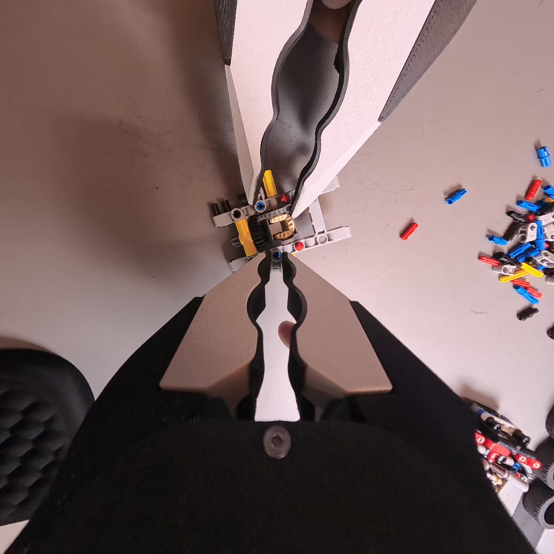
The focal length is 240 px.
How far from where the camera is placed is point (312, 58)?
160 millimetres

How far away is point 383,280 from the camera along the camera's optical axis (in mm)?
191

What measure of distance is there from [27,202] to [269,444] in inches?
8.42

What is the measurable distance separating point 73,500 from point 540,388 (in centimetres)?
34.3

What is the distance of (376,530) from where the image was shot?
1.53 inches

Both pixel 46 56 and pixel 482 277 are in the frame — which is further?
pixel 482 277

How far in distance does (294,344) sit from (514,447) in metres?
0.238

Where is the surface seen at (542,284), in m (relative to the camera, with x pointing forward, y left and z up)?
(0.204, -0.233, -0.006)

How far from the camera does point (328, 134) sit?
0.360 feet

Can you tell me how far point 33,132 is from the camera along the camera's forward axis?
0.153 meters

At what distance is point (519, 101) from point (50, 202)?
0.346 meters

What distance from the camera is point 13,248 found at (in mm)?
162

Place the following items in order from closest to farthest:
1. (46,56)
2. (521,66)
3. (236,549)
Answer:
(236,549)
(46,56)
(521,66)

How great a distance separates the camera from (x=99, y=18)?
14.6 centimetres

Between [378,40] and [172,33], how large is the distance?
0.455ft

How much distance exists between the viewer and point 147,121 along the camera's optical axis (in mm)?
158

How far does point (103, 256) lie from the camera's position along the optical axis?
0.168 meters

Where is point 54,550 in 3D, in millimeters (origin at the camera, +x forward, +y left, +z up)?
(38, 35, -43)

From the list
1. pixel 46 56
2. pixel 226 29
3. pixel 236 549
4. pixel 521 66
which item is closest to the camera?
pixel 236 549

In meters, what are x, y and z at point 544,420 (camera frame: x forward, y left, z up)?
(0.228, -0.260, -0.139)

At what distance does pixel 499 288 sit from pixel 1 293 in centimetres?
38.3

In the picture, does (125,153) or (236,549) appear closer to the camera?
(236,549)
